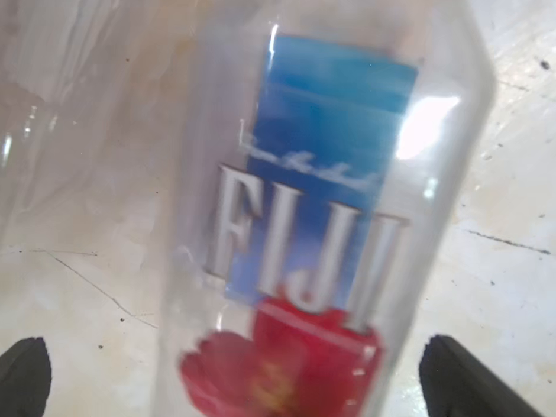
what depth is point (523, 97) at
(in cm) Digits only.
11.6
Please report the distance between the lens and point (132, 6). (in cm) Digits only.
10.4
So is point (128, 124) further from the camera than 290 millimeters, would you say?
No.
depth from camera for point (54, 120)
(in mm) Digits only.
121
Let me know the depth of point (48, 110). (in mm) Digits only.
119
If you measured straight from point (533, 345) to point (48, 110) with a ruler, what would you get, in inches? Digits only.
7.1
